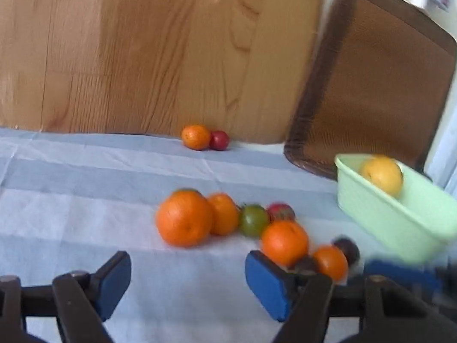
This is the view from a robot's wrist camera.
To grasp the orange fruit located at x=184, y=220, what opening width is needed?
1. 0.043 m
2. 0.023 m
1
Measure the orange fruit located at x=184, y=220 to the light green basket located at x=419, y=222, straight line.
1. 0.218 m
2. 0.872 m
3. 0.436 m
4. 0.109 m
1
